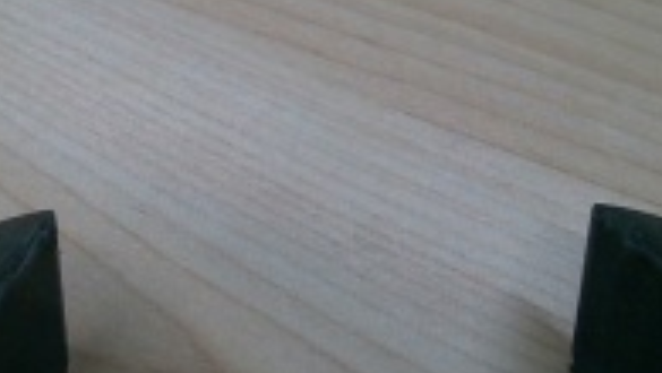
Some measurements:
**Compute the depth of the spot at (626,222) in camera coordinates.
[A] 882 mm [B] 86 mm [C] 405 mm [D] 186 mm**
[B]

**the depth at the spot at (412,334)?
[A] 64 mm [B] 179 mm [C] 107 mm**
[C]

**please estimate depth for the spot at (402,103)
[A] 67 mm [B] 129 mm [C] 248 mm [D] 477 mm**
[B]

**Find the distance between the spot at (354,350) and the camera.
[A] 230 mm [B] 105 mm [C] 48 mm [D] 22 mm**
[B]

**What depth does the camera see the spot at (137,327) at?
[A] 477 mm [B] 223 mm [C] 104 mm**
[C]

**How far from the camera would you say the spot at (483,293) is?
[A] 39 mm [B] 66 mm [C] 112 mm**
[C]

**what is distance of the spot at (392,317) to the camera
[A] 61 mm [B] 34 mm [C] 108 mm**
[C]

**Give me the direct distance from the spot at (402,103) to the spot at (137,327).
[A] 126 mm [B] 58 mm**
[B]

